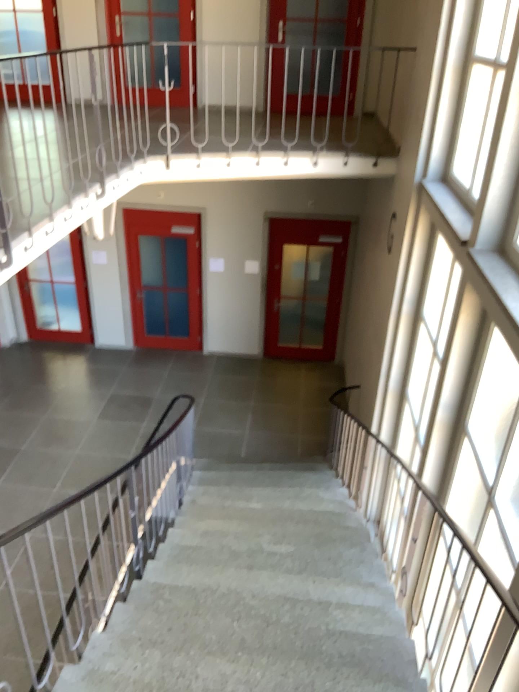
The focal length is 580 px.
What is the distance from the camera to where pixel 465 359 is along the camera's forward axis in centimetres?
356

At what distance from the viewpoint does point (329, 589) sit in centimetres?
356

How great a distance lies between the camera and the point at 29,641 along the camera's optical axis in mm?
2180

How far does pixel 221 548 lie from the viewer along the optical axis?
4.11 m

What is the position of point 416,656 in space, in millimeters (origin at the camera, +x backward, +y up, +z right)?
(-2889, -1584, 785)

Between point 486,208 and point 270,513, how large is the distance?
3.04m

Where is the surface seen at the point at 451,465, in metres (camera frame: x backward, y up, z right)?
(-3.77, -0.82, 1.25)

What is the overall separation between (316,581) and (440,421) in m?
1.32

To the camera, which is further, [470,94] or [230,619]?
[470,94]

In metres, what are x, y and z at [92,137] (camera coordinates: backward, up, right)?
(-4.18, 1.45, -1.20)

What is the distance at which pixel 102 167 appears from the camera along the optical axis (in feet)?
14.1

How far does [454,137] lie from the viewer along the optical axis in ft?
13.9

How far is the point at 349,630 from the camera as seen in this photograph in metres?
3.09

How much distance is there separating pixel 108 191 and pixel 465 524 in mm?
3404

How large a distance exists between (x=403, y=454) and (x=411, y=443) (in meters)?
0.11

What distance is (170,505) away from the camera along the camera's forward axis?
4.74 metres

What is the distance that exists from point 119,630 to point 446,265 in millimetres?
3333

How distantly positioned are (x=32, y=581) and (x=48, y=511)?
0.87 feet

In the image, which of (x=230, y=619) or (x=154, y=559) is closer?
(x=230, y=619)

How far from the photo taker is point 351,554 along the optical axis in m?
4.20
